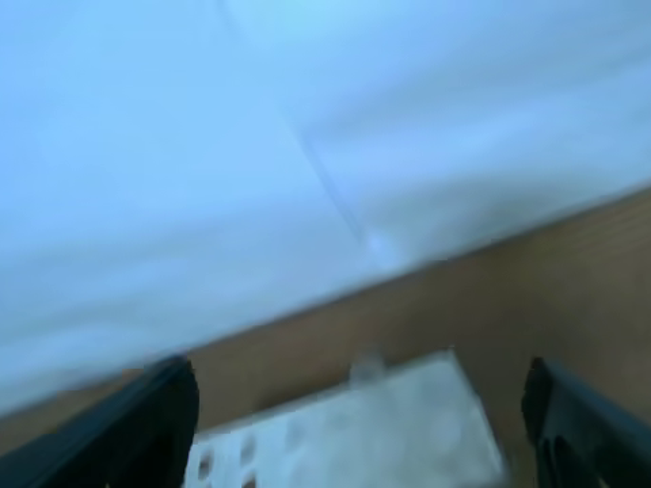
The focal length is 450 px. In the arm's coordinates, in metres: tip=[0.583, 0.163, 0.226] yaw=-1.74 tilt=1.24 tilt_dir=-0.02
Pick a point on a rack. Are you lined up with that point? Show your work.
Rack: at (375, 427)
Going straight down, the gripper lands: below the image
Error right in the image ≈ -0.054 m
Error up in the image ≈ 0.044 m
Image right, in the arm's axes = (cos(yaw), sin(yaw)) = (cos(-1.74), sin(-1.74)) = (-0.168, -0.986)
Image up, in the arm's axes = (-sin(yaw), cos(yaw)) = (0.986, -0.168)
Move = error right × image right + error up × image up = -0.054 × (-0.168, -0.986) + 0.044 × (0.986, -0.168) = (0.052, 0.046) m
Target = tip + move = (0.583, 0.163) + (0.052, 0.046) = (0.635, 0.209) m
Length of the move = √(0.052² + 0.046²) = 0.069 m
Lined up (within 0.02 m)? 0.069 ≥ 0.02, so no
